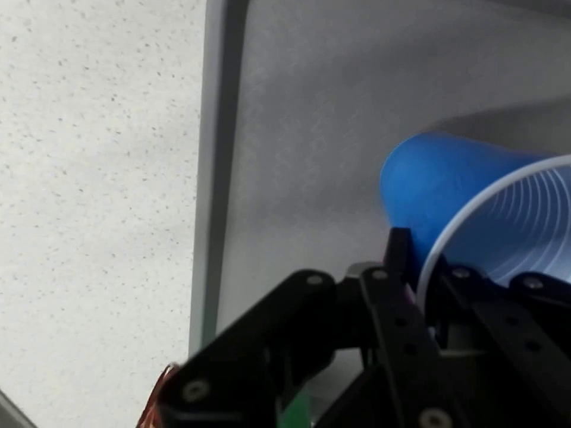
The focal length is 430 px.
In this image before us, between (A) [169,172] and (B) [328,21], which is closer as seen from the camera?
(B) [328,21]

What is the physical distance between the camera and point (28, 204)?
35.7 cm

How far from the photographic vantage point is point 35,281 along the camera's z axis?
398 millimetres

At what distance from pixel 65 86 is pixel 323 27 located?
176 millimetres

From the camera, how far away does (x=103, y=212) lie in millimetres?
353

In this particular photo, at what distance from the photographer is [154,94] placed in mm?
300

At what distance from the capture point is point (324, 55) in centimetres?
27.1

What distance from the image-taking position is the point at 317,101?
286mm

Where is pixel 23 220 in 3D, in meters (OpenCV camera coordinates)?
(-0.206, 0.005, 0.365)

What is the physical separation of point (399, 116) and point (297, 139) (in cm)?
7.1

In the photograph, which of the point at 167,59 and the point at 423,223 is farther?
the point at 167,59

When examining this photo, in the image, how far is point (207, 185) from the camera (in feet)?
1.020

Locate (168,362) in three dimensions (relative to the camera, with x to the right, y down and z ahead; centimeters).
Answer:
(-11.2, 14.5, 43.7)

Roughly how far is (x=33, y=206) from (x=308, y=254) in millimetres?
217

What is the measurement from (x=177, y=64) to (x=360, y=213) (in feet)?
0.534

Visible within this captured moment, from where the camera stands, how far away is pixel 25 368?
1.508 feet

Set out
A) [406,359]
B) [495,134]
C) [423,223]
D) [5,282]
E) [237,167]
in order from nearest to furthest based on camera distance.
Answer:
1. [406,359]
2. [423,223]
3. [495,134]
4. [237,167]
5. [5,282]
